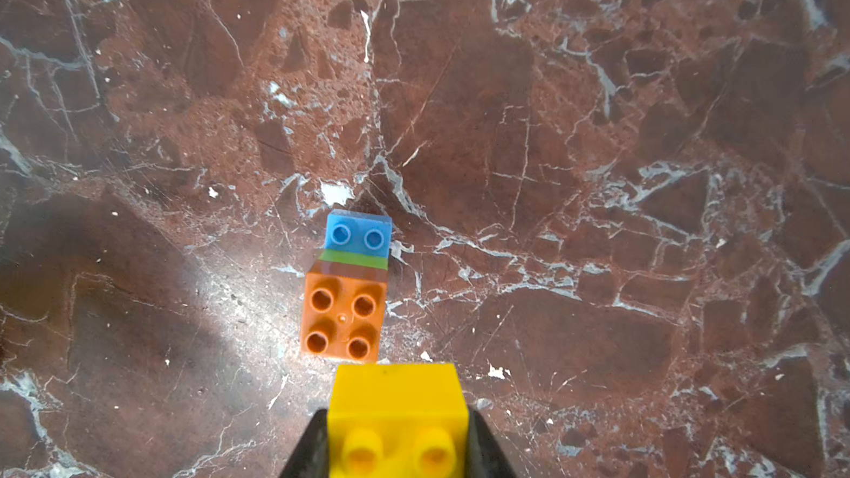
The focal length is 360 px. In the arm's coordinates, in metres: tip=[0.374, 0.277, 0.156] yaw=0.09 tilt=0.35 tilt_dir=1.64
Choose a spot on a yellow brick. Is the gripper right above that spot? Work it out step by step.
Yellow brick: at (397, 415)
Spot straight below the gripper: (397, 424)
Gap right in the picture ≈ 0.000 m
Gap up in the picture ≈ 0.010 m
Picture right, in the arm's axes = (cos(yaw), sin(yaw)) = (cos(0.09), sin(0.09)) = (0.996, 0.090)
Picture up, in the arm's axes = (-sin(yaw), cos(yaw)) = (-0.090, 0.996)
Move = gap right × picture right + gap up × picture up = 0.000 × (0.996, 0.090) + 0.010 × (-0.090, 0.996) = (-0.001, 0.010) m
Goal = tip + move = (0.374, 0.277) + (-0.001, 0.010) = (0.373, 0.287) m
Length of the move = √((-0.001)² + 0.010²) = 0.010 m
Lined up (within 0.02 m)? 0.010 < 0.02, so yes
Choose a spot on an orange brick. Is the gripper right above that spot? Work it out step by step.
Orange brick: at (343, 310)
Spot straight below the gripper: (397, 424)
Gap right in the picture ≈ -0.021 m
Gap up in the picture ≈ 0.011 m
Picture right, in the arm's axes = (cos(yaw), sin(yaw)) = (cos(0.09), sin(0.09)) = (0.996, 0.090)
Picture up, in the arm's axes = (-sin(yaw), cos(yaw)) = (-0.090, 0.996)
Move = gap right × picture right + gap up × picture up = -0.021 × (0.996, 0.090) + 0.011 × (-0.090, 0.996) = (-0.022, 0.009) m
Goal = tip + move = (0.374, 0.277) + (-0.022, 0.009) = (0.352, 0.286) m
Length of the move = √((-0.022)² + 0.009²) = 0.024 m
Lined up (within 0.02 m)? 0.024 ≥ 0.02, so no
